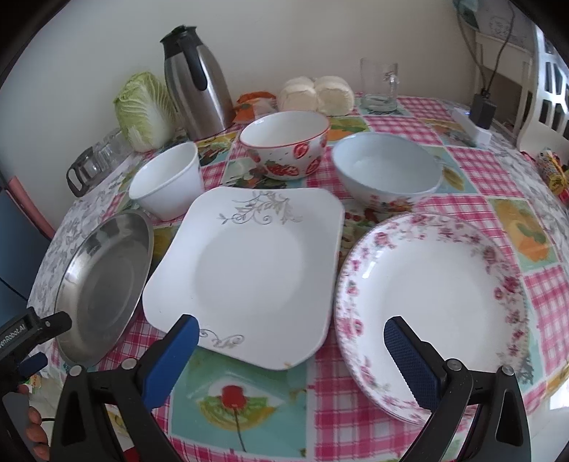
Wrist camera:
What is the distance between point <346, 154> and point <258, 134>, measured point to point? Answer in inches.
Estimated: 5.0 in.
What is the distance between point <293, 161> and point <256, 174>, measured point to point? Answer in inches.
Estimated: 3.1 in.
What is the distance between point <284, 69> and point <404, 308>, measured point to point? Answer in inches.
Estimated: 23.7 in.
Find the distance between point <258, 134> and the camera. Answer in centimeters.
Maybe 28.5 cm.
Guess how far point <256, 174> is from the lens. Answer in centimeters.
30.4 cm or so.
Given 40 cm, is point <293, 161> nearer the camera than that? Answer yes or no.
Yes
